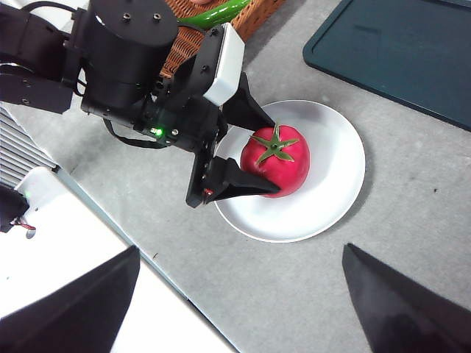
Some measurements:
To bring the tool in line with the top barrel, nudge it left.
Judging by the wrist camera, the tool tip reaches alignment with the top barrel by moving up.
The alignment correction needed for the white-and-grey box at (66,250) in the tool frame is 246 mm to the left and 196 mm down.
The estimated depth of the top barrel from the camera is 210 mm.
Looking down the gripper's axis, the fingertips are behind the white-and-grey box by 296 mm.
